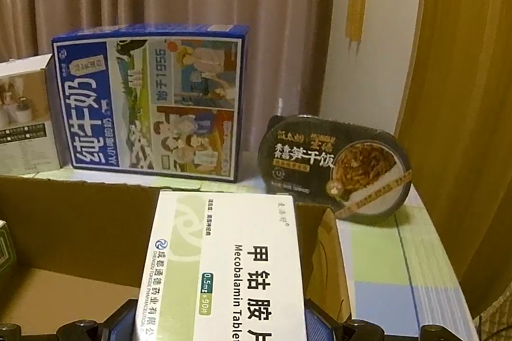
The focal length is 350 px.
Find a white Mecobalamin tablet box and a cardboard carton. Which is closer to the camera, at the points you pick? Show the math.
White Mecobalamin tablet box: pixel (221, 330), depth ≈ 11.6 cm
Cardboard carton: pixel (80, 238), depth ≈ 31.5 cm
Compare the depths: 11.6 < 31.5
Closer: white Mecobalamin tablet box
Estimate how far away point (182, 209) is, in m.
0.152
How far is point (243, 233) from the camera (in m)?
0.144
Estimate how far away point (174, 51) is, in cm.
40.7
